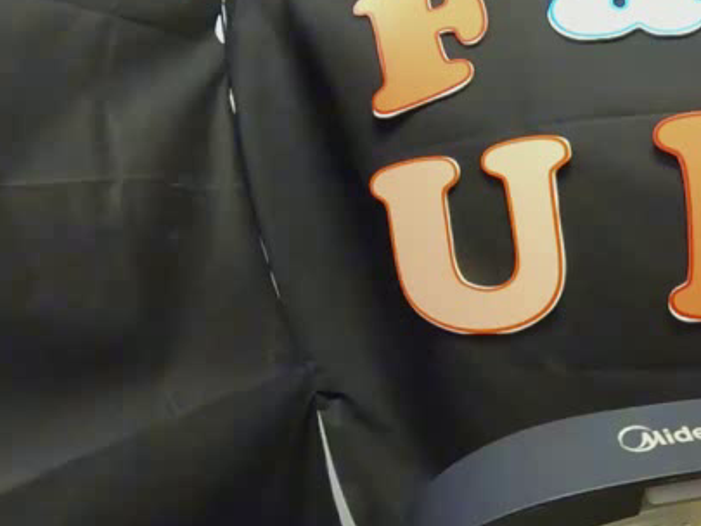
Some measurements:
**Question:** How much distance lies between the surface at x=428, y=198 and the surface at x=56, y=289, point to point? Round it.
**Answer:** Approx. 58 cm.

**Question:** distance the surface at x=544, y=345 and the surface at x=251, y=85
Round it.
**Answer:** Approx. 84 cm.

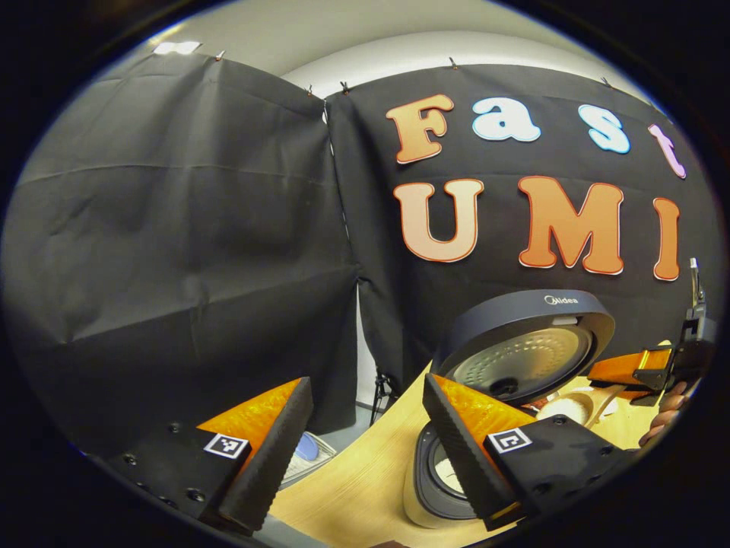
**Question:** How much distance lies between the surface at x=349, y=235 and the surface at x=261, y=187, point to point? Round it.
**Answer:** Approx. 49 cm.

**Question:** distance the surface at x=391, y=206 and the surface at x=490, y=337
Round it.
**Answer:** Approx. 87 cm.

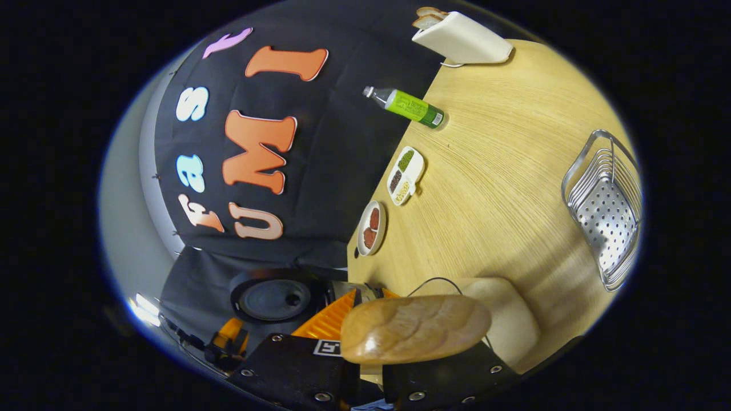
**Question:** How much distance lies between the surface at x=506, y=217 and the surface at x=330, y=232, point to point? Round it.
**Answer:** Approx. 87 cm.

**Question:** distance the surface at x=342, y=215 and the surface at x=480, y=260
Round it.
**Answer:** Approx. 72 cm.

